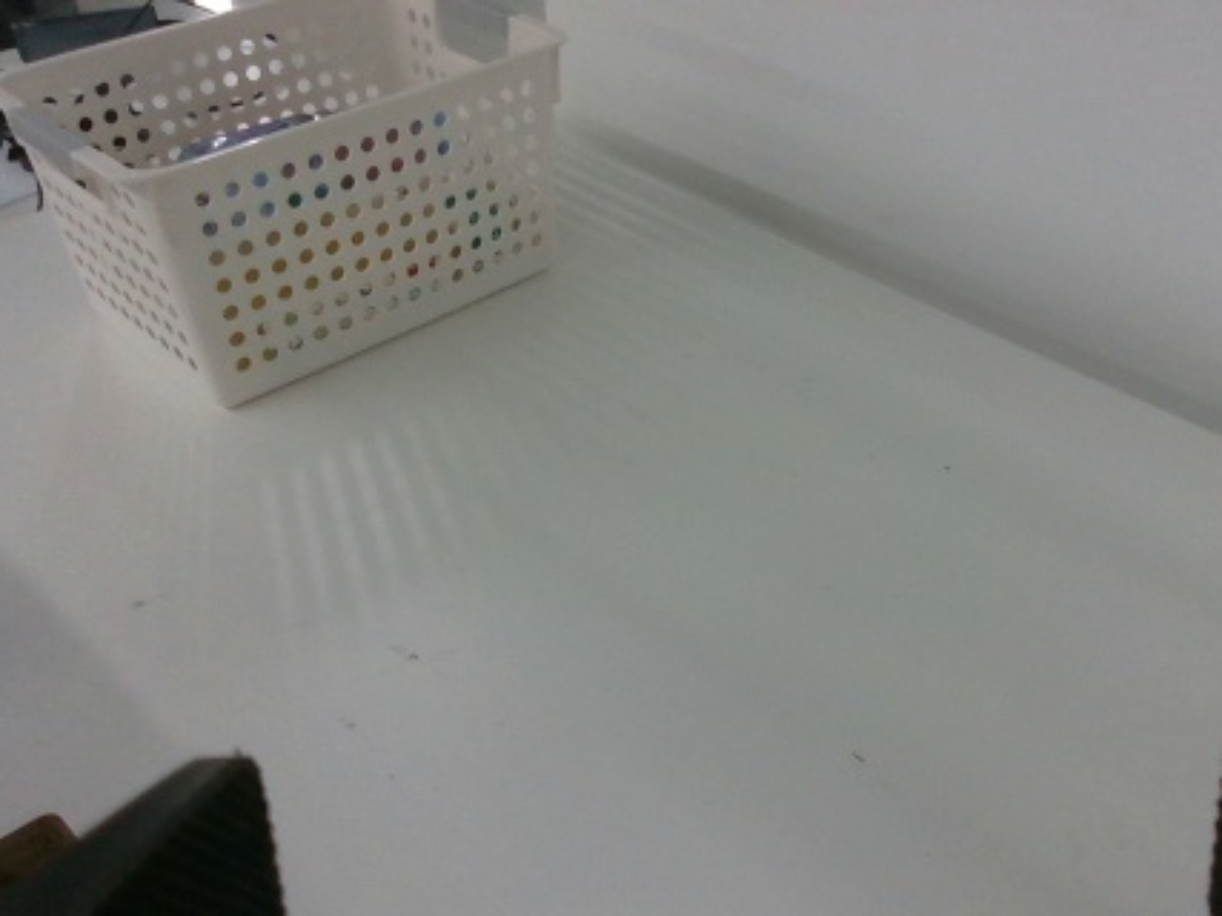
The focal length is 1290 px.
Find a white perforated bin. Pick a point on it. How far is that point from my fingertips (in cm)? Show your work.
Where the fingertips would meet: pixel (761, 870), depth ≈ 11.9 cm
White perforated bin: pixel (273, 253), depth ≈ 66.4 cm
Ahead = object depth − fingertip depth = 66.4 − 11.9 = 54.5 cm
Right of the fingertips ≈ -21.6 cm
Down from the fingertips ≈ -16.9 cm
Distance = √(ahead² + right² + down²) = √(54.5² + (-21.6)² + (-16.9)²) = 61.0 cm
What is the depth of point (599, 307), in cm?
77.7
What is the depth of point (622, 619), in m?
0.571
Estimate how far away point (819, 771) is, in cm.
50.6
